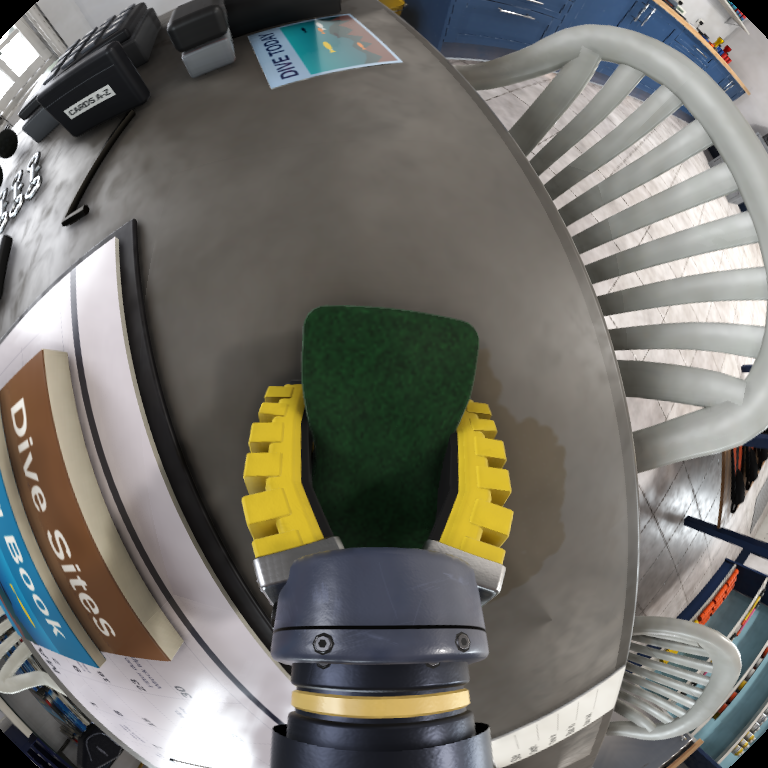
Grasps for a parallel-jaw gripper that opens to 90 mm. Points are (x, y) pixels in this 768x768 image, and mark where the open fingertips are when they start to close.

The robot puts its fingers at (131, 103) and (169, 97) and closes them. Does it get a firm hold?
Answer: No

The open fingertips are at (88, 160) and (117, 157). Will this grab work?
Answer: Yes

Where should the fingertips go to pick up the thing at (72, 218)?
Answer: [[77, 176], [116, 164]]

